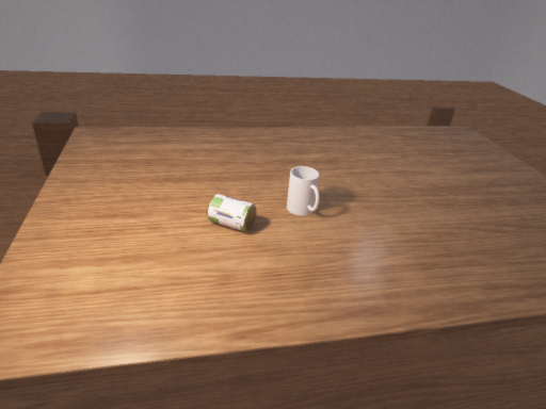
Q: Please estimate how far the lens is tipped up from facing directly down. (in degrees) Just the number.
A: 58
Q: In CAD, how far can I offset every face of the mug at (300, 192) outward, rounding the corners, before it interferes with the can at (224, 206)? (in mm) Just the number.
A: 114
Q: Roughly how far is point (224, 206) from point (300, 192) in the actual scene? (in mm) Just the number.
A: 212
